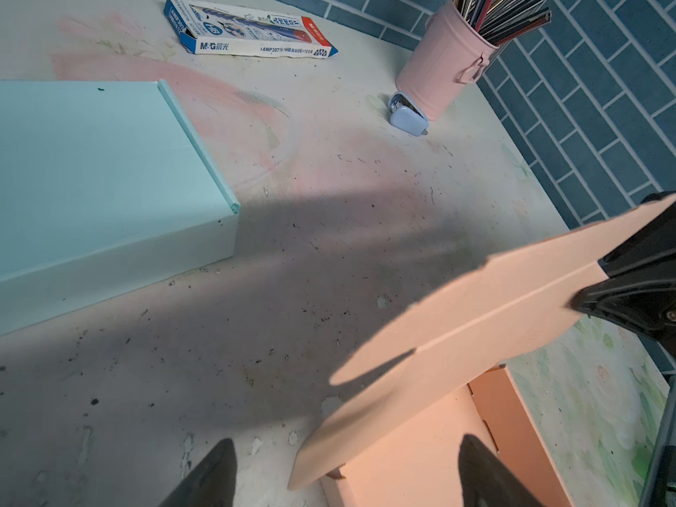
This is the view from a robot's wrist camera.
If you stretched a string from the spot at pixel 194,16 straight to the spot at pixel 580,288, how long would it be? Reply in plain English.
Close to 387 mm.

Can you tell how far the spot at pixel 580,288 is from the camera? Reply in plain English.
The camera is 175 mm from the spot at pixel 580,288.

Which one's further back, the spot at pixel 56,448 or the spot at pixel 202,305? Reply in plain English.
The more distant is the spot at pixel 202,305.

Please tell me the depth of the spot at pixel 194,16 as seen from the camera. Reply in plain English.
Maybe 308 mm.

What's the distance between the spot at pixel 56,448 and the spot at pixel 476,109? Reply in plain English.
Approximately 748 mm.

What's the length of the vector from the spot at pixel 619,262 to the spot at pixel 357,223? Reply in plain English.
Close to 201 mm.

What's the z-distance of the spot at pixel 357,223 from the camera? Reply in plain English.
Maybe 306 mm.

